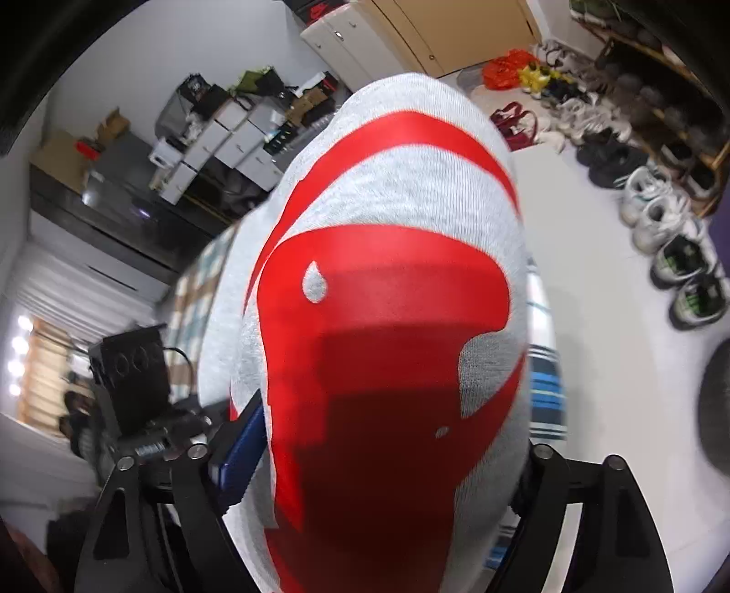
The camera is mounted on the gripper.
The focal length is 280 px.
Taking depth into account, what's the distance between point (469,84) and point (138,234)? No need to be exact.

About 2.61 meters.

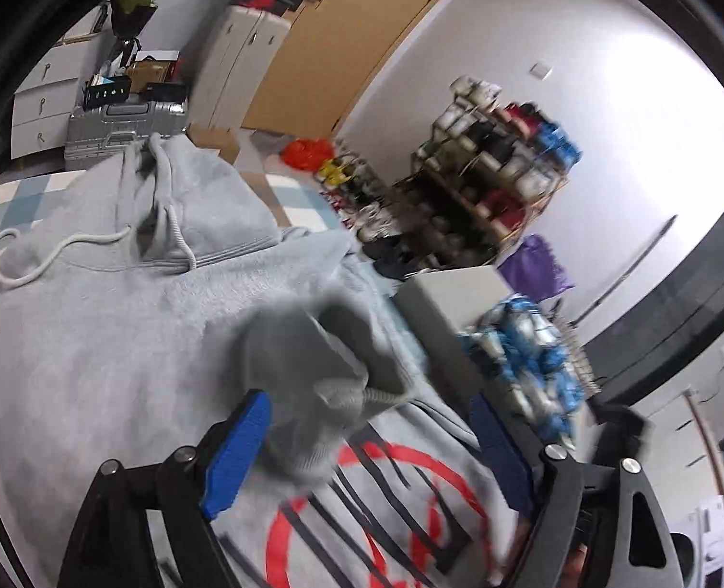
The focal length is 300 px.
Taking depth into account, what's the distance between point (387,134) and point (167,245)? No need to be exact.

About 1.84 meters.

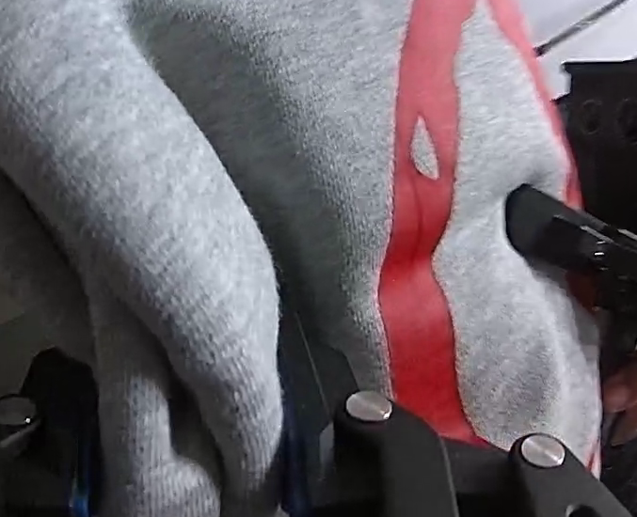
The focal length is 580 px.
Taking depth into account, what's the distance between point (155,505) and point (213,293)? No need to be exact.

About 0.03 meters.

